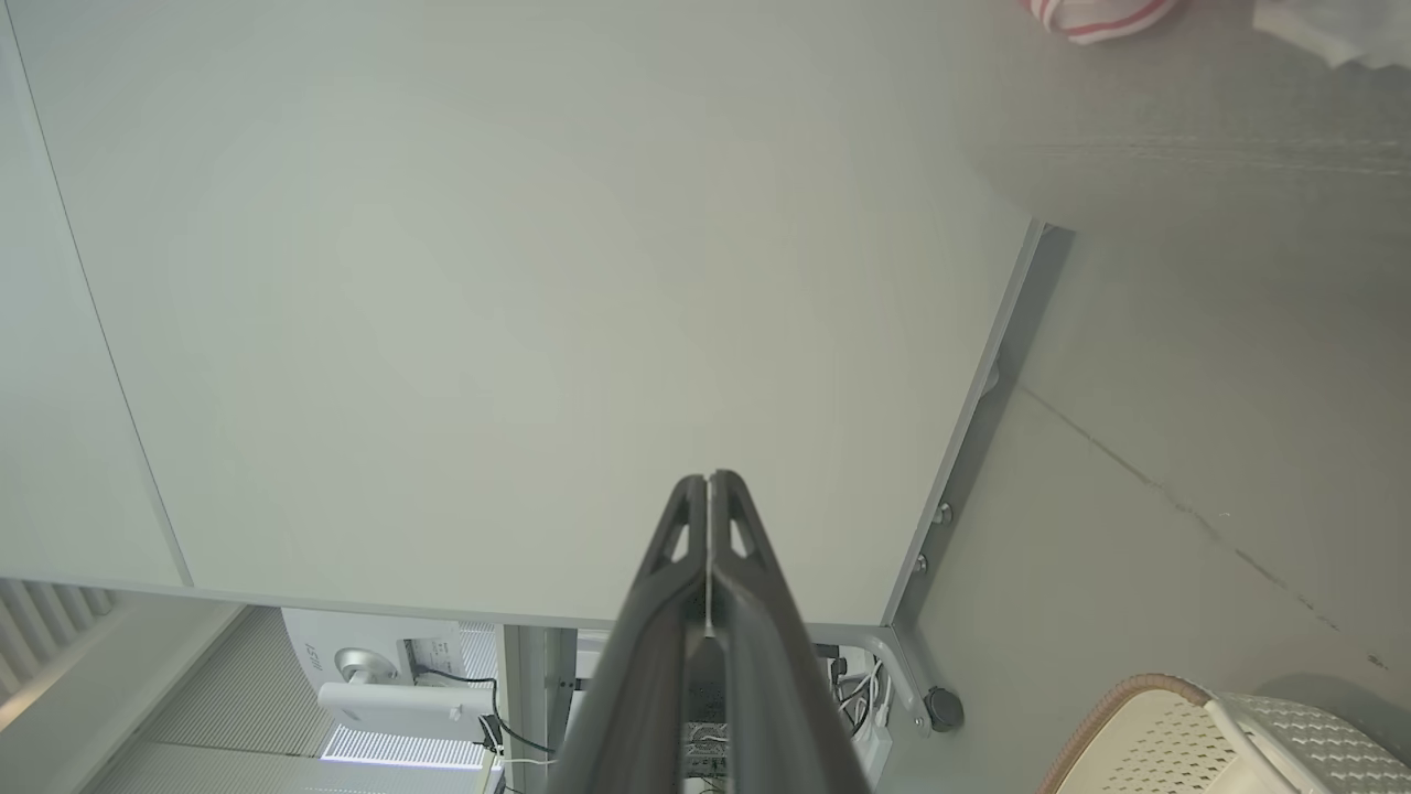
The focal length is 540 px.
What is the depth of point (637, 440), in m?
0.748
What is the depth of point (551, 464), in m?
0.751
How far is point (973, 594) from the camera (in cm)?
79.4
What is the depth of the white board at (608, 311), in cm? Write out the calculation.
Real size ≈ 109.5 cm
Edges: (100, 311), (994, 311)
Apparent size = 994 - 100 = 894 px
Depth = focal length · real size / apparent size = 540 · 109.5 / 894 = 66.1 cm
